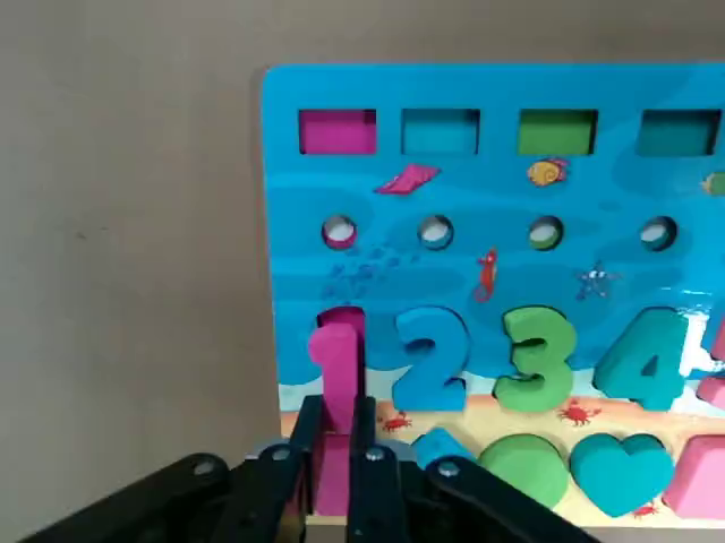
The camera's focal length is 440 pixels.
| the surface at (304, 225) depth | 150 mm |
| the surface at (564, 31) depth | 136 mm |
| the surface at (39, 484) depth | 185 mm |
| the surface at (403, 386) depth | 162 mm |
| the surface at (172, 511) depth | 93 mm |
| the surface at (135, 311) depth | 164 mm |
